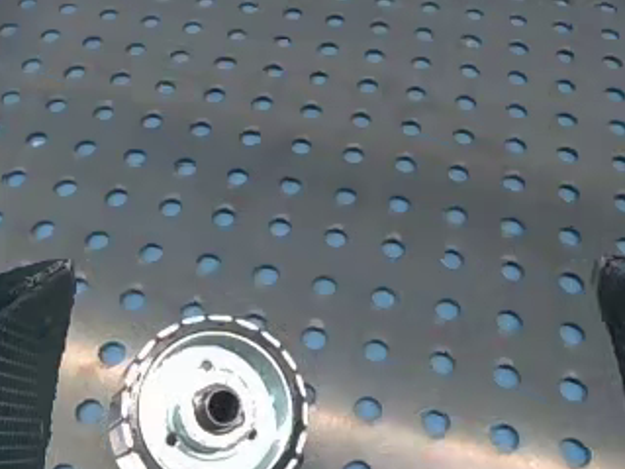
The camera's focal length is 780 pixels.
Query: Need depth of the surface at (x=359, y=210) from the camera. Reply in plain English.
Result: The surface at (x=359, y=210) sits about 24.1 centimeters away.
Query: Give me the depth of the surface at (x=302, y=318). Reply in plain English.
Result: I'd estimate 21.5 centimeters.
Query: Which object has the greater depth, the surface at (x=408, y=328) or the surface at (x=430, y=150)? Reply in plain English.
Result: the surface at (x=430, y=150)
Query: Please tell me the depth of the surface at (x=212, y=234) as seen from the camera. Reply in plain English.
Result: The camera is 23.1 centimeters from the surface at (x=212, y=234).
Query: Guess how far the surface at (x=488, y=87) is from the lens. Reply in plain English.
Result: About 27.9 centimeters.
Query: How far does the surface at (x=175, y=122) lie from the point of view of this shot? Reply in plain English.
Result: 25.6 centimeters from the camera.
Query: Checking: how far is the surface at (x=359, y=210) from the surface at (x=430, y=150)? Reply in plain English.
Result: approx 3.6 centimeters
